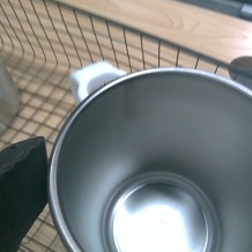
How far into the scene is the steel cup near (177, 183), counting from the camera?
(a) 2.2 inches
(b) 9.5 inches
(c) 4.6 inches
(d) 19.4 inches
(c)
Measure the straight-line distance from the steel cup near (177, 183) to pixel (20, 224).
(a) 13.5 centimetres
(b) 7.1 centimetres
(b)
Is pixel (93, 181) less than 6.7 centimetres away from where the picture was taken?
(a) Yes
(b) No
(b)
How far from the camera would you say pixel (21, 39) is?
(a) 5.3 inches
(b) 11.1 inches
(b)
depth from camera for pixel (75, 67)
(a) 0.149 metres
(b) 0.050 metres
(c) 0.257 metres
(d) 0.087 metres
(c)
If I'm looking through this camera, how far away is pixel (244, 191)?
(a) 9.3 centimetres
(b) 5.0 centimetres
(a)
